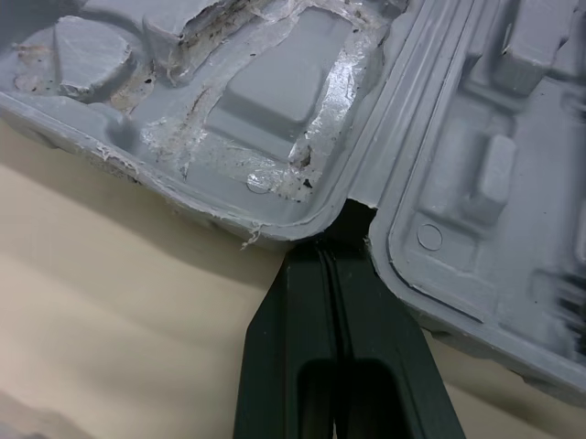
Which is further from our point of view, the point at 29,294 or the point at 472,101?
the point at 472,101

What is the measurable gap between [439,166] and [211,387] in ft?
0.27

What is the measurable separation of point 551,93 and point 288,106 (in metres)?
0.09

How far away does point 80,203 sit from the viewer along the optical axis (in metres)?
0.10

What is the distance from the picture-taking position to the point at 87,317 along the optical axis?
0.09m

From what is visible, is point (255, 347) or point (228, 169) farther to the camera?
point (228, 169)

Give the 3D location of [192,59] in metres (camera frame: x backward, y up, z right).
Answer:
(-0.107, 0.048, -0.029)

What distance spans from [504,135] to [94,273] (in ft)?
0.41

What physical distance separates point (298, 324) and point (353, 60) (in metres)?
0.09

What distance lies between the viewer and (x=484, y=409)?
3.49 inches

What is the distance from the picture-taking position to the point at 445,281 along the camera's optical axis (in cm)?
8.3

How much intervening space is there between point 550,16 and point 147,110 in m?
0.14

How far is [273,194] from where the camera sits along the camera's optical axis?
0.10 m

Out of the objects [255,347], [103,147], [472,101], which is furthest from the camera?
[472,101]

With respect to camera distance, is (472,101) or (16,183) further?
(472,101)

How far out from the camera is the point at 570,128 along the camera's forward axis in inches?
4.60

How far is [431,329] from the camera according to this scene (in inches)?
3.23

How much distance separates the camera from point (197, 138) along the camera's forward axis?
0.324ft

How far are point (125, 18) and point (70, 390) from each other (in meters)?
0.10

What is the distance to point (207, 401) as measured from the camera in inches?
3.28

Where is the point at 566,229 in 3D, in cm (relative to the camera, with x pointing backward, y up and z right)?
(-9.9, -0.2, 7.8)

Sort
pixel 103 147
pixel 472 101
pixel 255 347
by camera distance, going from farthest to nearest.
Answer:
pixel 472 101
pixel 103 147
pixel 255 347

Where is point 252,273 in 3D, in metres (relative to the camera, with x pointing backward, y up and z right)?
(-0.093, -0.013, -0.010)
